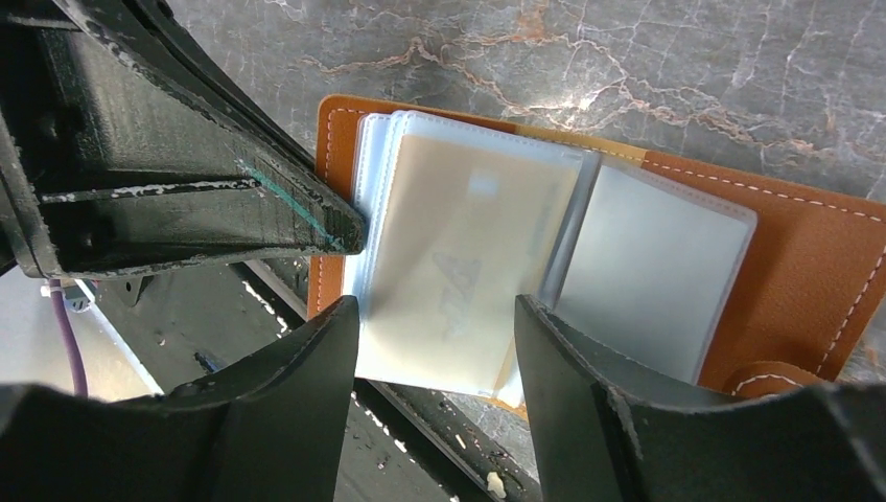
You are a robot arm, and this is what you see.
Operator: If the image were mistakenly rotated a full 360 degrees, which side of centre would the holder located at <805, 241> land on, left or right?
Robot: right
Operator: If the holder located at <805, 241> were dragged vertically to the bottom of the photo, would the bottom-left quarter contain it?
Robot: no
